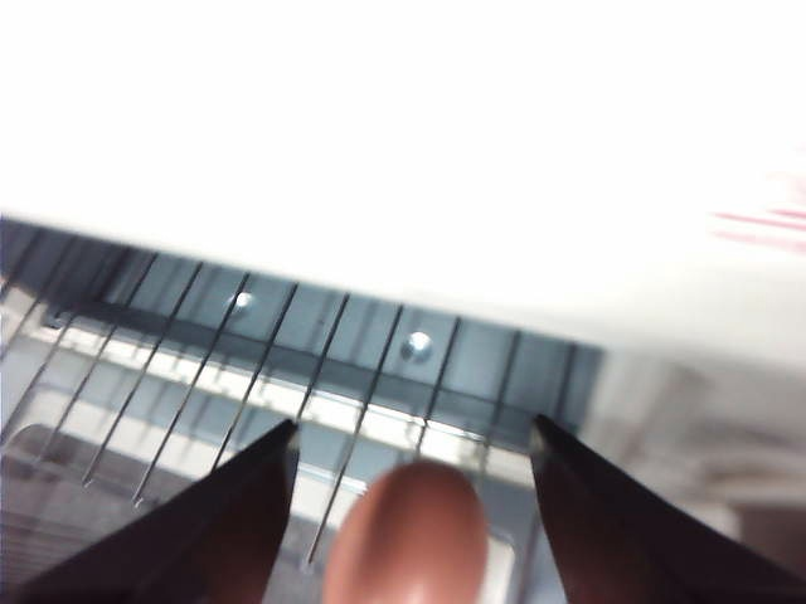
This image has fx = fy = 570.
[INFO] fingertips → the egg: 2 centimetres
